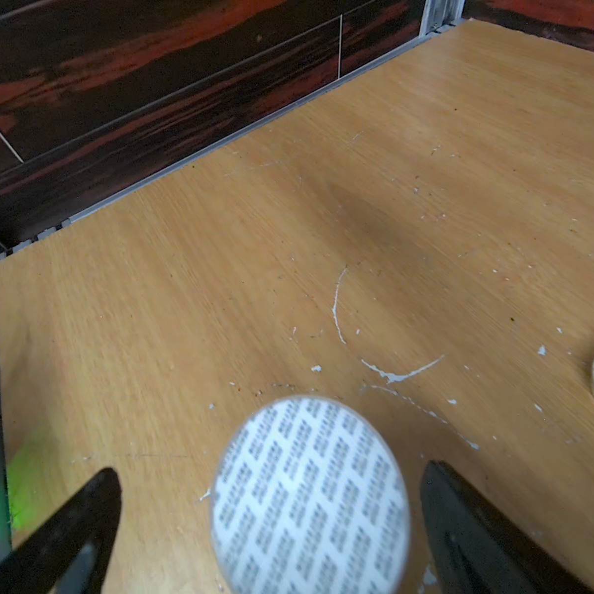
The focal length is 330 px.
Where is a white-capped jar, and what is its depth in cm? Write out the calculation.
Location: (309, 493)
Edge pixels: (210, 495), (406, 495)
Apparent size = 406 - 210 = 196 px
Actual size ≈ 5.4 cm
Distance = focal length * actual size / apparent size = 330 * 5.4 / 196 = 9.1 cm
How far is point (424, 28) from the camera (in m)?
0.544
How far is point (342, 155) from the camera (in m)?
0.364
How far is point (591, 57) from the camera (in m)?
0.390
